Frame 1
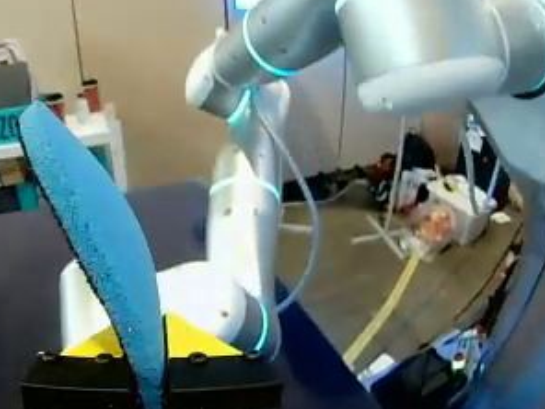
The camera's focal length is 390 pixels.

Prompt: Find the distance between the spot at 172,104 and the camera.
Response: 2.04 metres

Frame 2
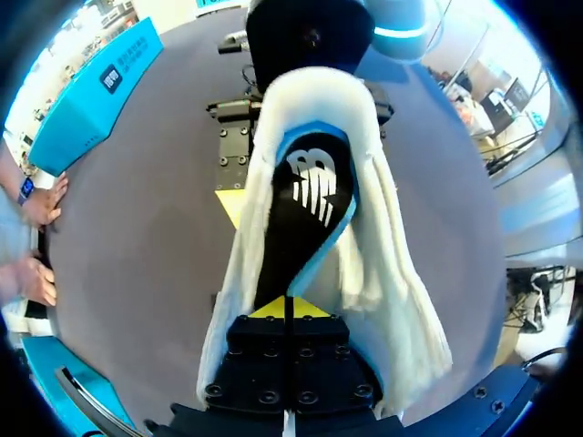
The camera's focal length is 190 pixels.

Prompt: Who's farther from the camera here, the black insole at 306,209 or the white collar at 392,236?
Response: the black insole

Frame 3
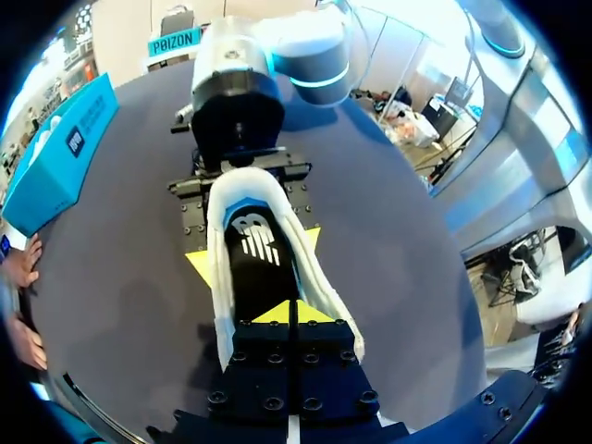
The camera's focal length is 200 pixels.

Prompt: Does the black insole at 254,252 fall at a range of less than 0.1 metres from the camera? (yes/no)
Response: no

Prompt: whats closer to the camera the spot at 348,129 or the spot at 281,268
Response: the spot at 281,268

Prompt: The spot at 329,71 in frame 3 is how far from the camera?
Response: 0.20 metres

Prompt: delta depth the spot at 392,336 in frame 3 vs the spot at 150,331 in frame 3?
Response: 0.04 metres

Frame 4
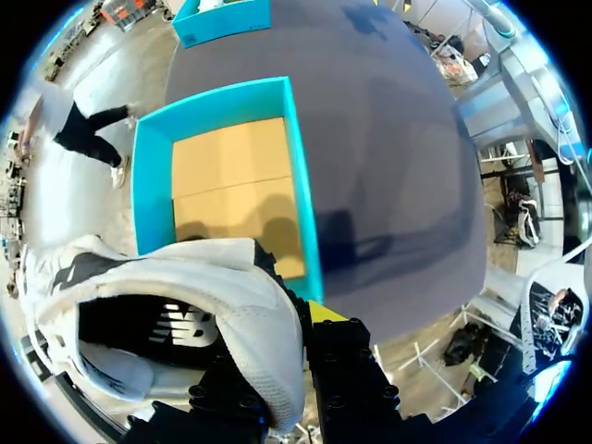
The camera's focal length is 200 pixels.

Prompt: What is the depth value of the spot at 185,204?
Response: 0.39 metres

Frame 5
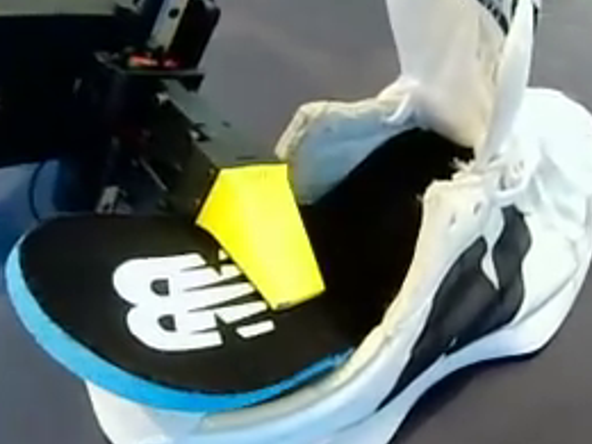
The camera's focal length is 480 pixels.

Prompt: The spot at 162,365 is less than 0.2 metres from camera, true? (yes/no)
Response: yes

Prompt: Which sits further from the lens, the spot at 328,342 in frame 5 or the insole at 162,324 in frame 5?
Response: the spot at 328,342 in frame 5

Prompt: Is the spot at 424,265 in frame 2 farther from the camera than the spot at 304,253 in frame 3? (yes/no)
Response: yes

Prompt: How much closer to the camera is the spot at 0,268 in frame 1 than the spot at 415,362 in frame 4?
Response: 0.65 metres

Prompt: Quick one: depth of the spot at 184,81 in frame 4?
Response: 0.38 metres

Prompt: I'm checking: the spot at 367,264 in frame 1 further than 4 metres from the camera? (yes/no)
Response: no

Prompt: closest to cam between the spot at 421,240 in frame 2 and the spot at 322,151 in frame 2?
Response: the spot at 322,151 in frame 2

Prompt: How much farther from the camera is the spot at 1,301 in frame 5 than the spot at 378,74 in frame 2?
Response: 0.08 metres

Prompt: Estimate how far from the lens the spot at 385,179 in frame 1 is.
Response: 2.62 metres

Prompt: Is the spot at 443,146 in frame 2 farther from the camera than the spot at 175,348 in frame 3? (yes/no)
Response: yes

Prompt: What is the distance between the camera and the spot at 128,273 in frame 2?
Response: 0.15 metres

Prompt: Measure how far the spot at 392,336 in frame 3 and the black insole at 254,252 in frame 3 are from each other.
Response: 0.19 metres

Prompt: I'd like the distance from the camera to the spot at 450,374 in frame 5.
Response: 0.21 metres

